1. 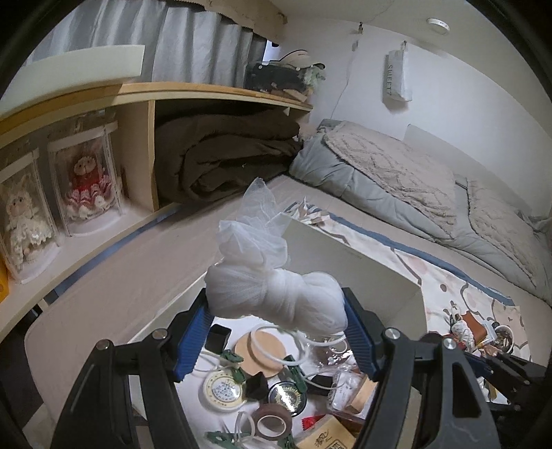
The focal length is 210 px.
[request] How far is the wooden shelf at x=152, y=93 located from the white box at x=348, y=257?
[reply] ~451 mm
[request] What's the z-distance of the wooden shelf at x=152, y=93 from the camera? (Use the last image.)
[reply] ~277 mm
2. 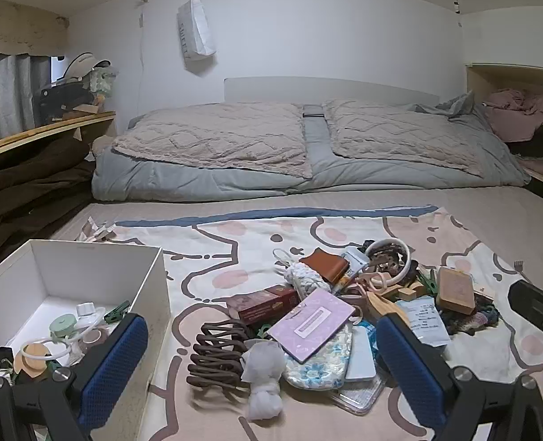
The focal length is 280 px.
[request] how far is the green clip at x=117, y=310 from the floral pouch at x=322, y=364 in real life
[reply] ~302 mm
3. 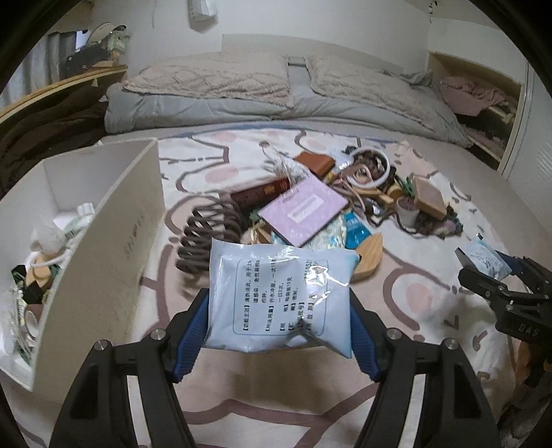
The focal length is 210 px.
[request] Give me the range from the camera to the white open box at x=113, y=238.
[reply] ~142 mm
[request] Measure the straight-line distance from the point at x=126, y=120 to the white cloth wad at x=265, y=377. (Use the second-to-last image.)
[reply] ~1331 mm
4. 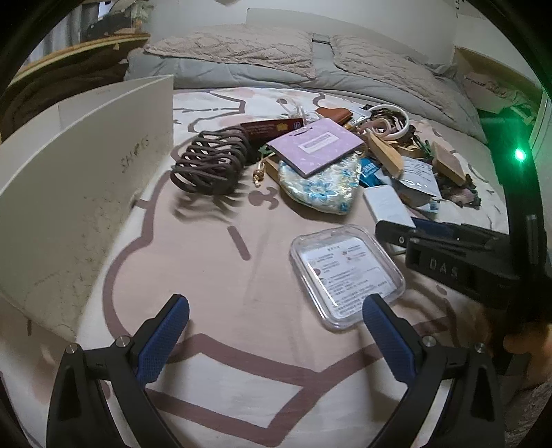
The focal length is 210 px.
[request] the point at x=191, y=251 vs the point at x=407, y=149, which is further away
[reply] the point at x=407, y=149
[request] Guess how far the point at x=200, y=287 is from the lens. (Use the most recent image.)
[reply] ~133 mm
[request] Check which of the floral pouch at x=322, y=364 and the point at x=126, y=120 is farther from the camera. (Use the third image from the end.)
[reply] the point at x=126, y=120
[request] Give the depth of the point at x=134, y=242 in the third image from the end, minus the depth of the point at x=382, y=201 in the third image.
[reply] 255 mm
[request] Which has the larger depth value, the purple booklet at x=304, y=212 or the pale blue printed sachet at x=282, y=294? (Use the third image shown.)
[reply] the purple booklet
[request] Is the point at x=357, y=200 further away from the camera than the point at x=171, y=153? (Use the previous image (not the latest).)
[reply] no
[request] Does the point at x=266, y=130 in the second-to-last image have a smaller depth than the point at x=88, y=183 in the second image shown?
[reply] yes
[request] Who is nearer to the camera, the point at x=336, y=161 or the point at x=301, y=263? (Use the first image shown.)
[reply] the point at x=301, y=263
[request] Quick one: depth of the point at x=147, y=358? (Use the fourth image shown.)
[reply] ~62 mm
